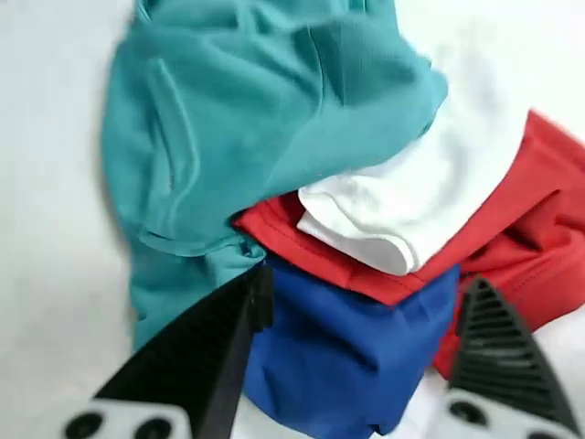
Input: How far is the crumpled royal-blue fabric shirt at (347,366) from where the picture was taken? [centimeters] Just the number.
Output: 19.1
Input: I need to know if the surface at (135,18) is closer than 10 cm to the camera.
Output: No
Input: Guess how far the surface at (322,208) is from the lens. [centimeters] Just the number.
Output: 21.8
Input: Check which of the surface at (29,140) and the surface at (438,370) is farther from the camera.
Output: surface at (29,140)
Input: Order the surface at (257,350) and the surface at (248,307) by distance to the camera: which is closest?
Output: surface at (248,307)
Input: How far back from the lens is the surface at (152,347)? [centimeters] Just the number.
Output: 9.4
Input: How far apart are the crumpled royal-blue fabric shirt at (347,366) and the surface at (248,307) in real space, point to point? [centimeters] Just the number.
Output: 9.5
